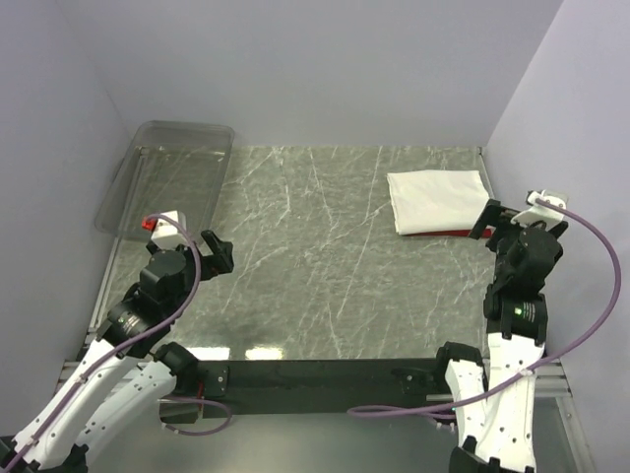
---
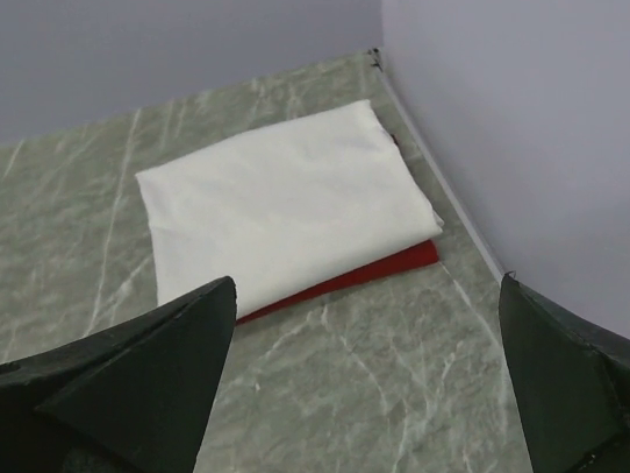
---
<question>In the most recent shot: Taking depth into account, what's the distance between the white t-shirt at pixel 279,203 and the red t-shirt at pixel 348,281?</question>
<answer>approx 10.6 cm</answer>
